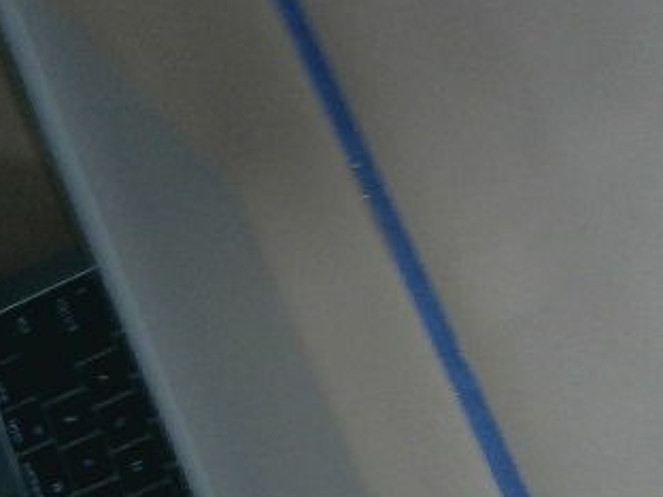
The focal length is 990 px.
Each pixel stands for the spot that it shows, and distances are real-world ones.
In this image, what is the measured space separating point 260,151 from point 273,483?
7.99 inches

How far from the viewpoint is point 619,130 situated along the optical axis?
0.393 metres

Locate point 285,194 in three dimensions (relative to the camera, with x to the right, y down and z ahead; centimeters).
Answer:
(-1.9, -2.2, 40.7)

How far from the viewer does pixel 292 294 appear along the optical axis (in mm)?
399

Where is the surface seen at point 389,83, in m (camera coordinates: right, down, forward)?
(0.024, -0.068, 0.409)

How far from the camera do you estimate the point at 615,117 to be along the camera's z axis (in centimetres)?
39.4

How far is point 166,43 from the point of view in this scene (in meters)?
0.426

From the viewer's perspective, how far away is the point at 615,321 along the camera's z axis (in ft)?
1.247

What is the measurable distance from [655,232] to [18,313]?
0.259m

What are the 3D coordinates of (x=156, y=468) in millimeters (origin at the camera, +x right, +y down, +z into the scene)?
(-69, 87, 388)

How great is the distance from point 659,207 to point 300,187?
14.2cm

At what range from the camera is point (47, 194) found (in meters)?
0.421

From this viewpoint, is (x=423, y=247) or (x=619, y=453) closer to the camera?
(x=619, y=453)

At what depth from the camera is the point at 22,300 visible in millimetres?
410

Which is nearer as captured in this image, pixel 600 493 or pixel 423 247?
pixel 600 493

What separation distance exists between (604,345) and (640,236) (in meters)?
0.045

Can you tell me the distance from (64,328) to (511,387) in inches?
7.14

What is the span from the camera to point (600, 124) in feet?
1.295

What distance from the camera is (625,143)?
0.392 metres

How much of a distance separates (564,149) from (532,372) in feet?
0.294
